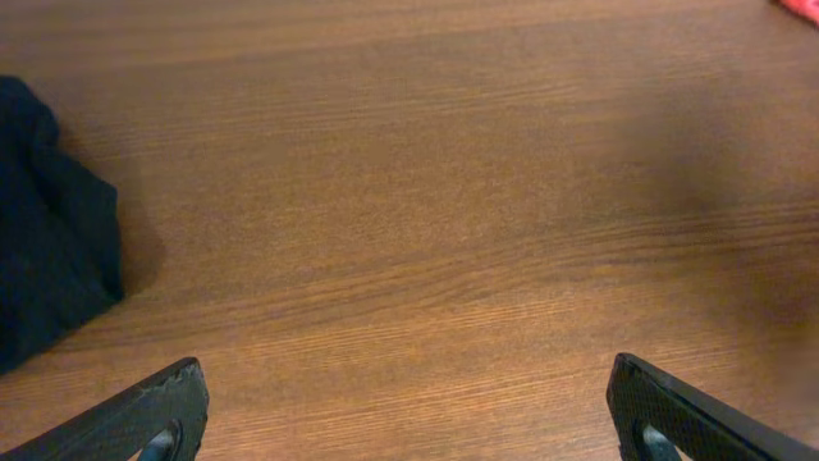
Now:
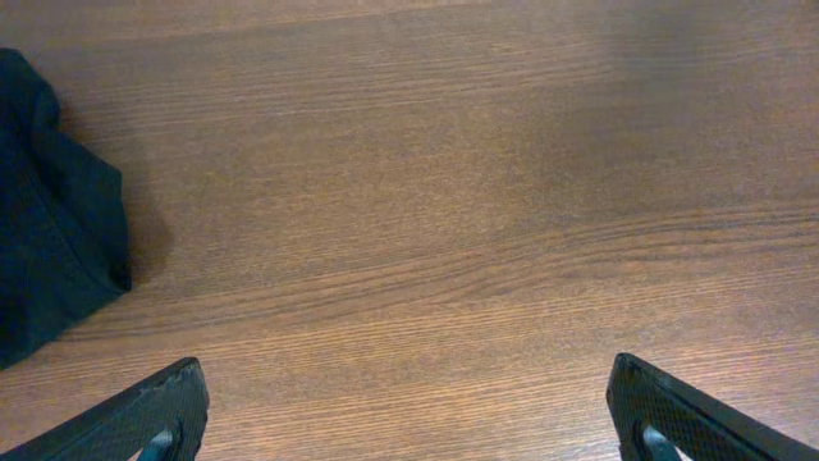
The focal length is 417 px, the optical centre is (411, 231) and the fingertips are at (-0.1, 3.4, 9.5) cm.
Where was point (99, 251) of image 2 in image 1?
[93, 263]
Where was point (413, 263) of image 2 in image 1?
[398, 270]
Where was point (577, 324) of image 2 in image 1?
[555, 325]
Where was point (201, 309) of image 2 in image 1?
[191, 317]
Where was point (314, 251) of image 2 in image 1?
[302, 260]
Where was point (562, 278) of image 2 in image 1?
[539, 281]
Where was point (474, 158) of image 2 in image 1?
[454, 171]
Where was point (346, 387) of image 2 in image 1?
[332, 390]
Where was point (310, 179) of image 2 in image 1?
[298, 194]
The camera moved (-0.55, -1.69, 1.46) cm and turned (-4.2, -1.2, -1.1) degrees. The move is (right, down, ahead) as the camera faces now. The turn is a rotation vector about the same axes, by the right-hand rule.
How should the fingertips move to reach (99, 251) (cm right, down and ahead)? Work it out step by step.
In image 1: (93, 263)
Lens distortion: small
Corrected for the turn = (93, 263) rotated by (4.2, 1.2, 1.1) degrees = (107, 226)
Parallax in y = 226 - 251 = -25 px
Pixels from centre = 226 - 231 = -5 px
Depth = (focal length * move down - pixels from centre * move ahead) / parallax = (417 * (-1.69) - (-5) * 1.46) / (-25) = (-704.73 - (-7.3)) / (-25) = -697.43 / (-25) = 27.9 cm
Right of the camera: about -21.2 cm
Down from the camera: about 1.4 cm
From the fingertips = (right, down, depth) - fingertips = (-21.2, 1.4, 27.9) - (-0.1, 3.4, 9.5) = (-21.1, -2.0, 18.4) cm
If I closed now, would that point be between the fingertips? no
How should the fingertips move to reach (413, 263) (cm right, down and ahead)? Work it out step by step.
In image 1: (398, 270)
Lens distortion: small
Corrected for the turn = (398, 270) rotated by (4.2, 1.2, 1.1) degrees = (406, 239)
Parallax in y = 239 - 263 = -24 px
Pixels from centre = 239 - 231 = 8 px
Depth = (focal length * move down - pixels from centre * move ahead) / parallax = (417 * (-1.69) - 8 * 1.46) / (-24) = (-704.73 - 11.68) / (-24) = -716.41 / (-24) = 29.9 cm
Right of the camera = (x - centre x) * depth / focal length = (413 - 411) * 29.9 / 417 = 0.1 cm
Down from the camera = (y - centre y) * depth / focal length = (263 - 231) * 29.9 / 417 = 2.3 cm
From the fingertips = (right, down, depth) - fingertips = (0.1, 2.3, 29.9) - (-0.1, 3.4, 9.5) = (0.2, -1.1, 20.4) cm
If I closed now, would that point be between the fingertips? no
